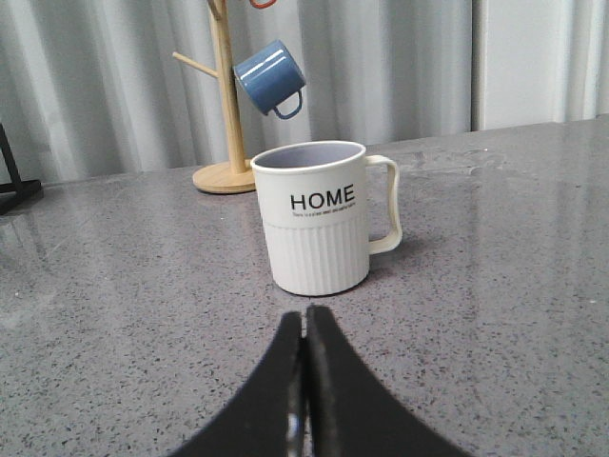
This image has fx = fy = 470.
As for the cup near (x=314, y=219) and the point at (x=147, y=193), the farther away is the point at (x=147, y=193).
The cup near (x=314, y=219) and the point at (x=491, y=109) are 0.57 m apart.
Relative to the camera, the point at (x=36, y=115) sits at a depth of 0.73 m.
